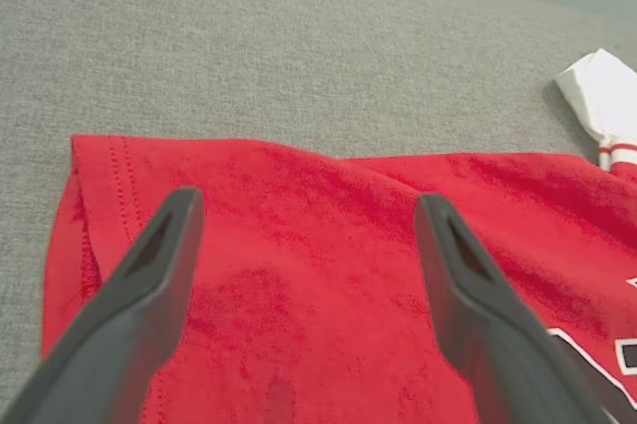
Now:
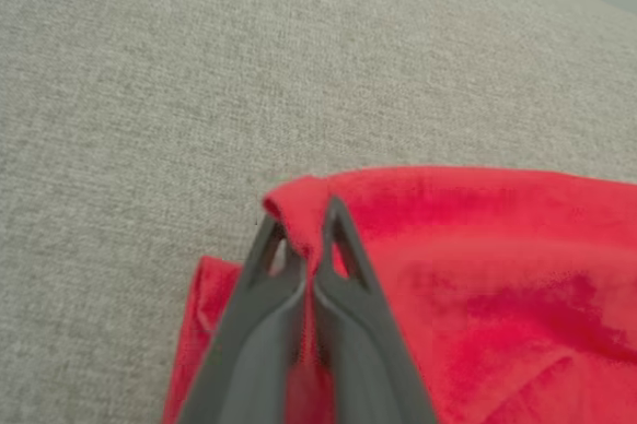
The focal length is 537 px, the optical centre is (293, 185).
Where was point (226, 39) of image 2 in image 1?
[114, 78]
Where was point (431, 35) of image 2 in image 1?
[287, 48]
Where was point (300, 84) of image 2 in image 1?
[173, 107]
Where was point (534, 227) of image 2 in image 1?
[349, 196]
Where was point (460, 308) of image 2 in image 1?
[285, 260]
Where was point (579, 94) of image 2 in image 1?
[411, 82]
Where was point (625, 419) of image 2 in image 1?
[404, 322]
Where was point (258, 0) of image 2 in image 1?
[141, 39]
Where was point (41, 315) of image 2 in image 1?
out of view
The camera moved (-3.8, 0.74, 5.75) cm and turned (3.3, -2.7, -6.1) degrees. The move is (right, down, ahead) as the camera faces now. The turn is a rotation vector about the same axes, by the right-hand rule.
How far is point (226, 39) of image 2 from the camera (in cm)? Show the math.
In image 1: (114, 78)
Lens distortion: small
With the camera's turn undone = (114, 78) rotated by (-3.3, 2.7, 6.1) degrees = (154, 94)
Disparity in x = 154 − 226 = -72 px
Pixels from centre = 154 − 293 = -139 px
Depth = (focal length × move right − pixels from centre × move ahead) ÷ disparity = (537 × (-3.8) − (-139) × 5.75) ÷ (-72) = (-2040.6 − (-799.25)) ÷ (-72) = -1241.35 ÷ (-72) = 17.2 cm
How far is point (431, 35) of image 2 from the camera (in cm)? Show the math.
In image 1: (287, 48)
Lens distortion: small
With the camera's turn undone = (287, 48) rotated by (-3.3, 2.7, 6.1) degrees = (325, 82)
Disparity in x = 325 − 431 = -106 px
Pixels from centre = 325 − 293 = 32 px
Depth = (focal length × move right − pixels from centre × move ahead) ÷ disparity = (537 × (-3.8) − 32 × 5.75) ÷ (-106) = (-2040.6 − 184) ÷ (-106) = -2224.6 ÷ (-106) = 21.0 cm
